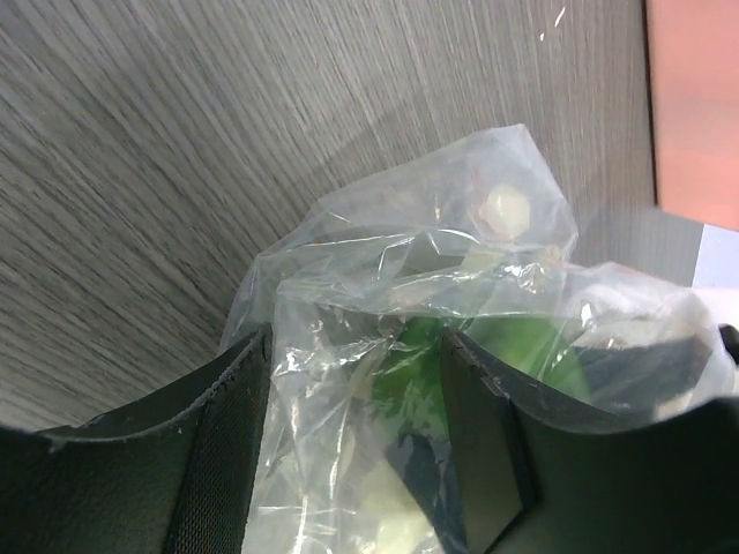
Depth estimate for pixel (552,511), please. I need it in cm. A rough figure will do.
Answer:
7 cm
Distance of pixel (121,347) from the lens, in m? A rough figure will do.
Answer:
0.12 m
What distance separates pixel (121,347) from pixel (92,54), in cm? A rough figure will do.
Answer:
7 cm
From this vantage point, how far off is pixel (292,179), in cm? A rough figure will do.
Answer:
14 cm
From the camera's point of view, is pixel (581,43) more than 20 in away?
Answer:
no
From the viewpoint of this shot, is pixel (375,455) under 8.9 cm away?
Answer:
no
